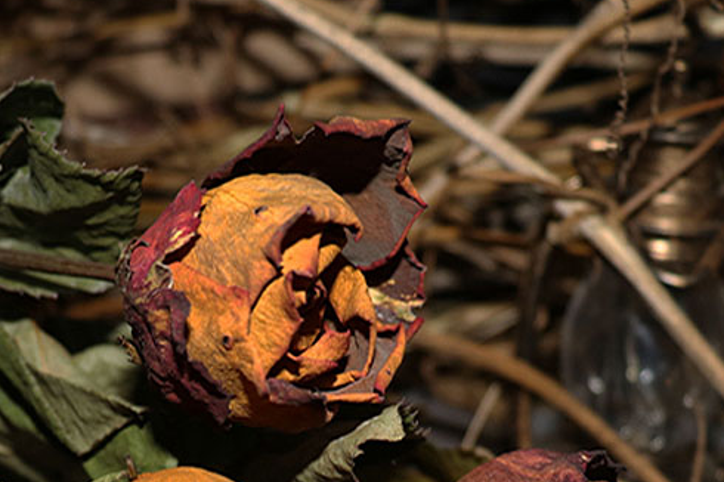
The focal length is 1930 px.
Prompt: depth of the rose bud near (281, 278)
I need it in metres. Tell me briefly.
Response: From the lens, the rose bud near (281, 278) is about 0.294 m away.

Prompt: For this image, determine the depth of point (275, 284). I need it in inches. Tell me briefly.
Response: The range from the camera to point (275, 284) is 11.6 in.

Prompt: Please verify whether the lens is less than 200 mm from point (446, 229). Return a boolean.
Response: False

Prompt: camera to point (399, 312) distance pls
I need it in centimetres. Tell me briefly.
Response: From the lens, point (399, 312) is about 31.9 cm away.

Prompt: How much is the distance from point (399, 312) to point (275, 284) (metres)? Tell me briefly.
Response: The straight-line distance between point (399, 312) and point (275, 284) is 0.033 m.

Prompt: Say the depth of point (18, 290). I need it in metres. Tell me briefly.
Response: The camera sees point (18, 290) at a depth of 0.351 m.

